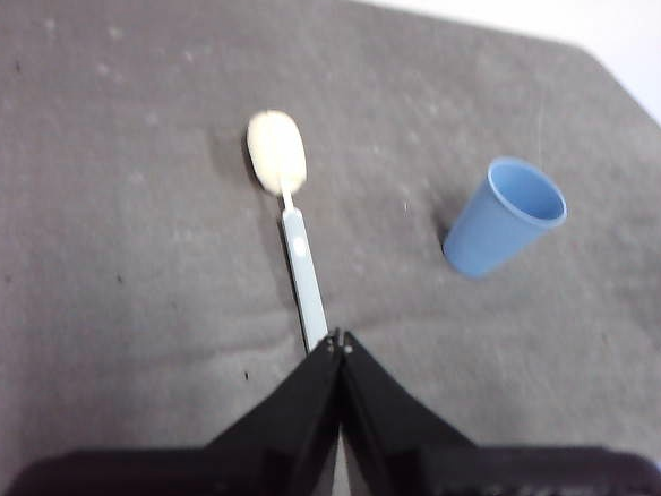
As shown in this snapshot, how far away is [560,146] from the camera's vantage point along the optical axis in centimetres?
77.0

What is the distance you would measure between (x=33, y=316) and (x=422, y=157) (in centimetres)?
44.7

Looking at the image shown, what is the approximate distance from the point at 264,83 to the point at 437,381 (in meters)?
0.39

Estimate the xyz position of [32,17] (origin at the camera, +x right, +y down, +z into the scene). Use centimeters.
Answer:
(-30.7, -23.8, 53.5)

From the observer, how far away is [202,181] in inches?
18.94

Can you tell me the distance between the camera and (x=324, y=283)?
45.7 centimetres

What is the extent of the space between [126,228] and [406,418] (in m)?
0.38

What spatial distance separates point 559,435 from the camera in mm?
447

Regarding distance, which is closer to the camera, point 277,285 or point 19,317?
point 19,317

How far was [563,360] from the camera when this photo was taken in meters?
0.50

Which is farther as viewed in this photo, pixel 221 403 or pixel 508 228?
pixel 508 228

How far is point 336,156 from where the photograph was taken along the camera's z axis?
574mm

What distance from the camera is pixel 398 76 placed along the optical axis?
28.78 inches

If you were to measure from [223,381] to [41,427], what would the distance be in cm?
11.4

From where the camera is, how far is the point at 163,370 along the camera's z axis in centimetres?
36.1

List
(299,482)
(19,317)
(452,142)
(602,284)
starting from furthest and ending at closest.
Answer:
(452,142), (602,284), (19,317), (299,482)

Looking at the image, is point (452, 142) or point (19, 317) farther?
point (452, 142)

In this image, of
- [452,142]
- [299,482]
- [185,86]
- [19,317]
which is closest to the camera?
[299,482]

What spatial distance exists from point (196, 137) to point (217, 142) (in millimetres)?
21

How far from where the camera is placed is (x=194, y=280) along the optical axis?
414 millimetres

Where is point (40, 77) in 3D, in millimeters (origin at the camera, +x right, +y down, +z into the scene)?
(-272, -160, 488)

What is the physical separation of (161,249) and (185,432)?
0.15m

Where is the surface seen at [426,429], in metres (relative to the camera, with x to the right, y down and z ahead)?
(0.016, 0.030, 0.084)
